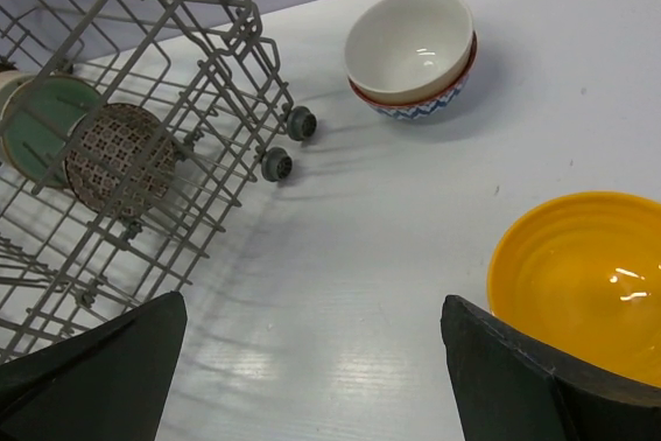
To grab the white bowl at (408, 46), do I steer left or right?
Right, I think.
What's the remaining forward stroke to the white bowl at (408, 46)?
Close to 35.5 centimetres.
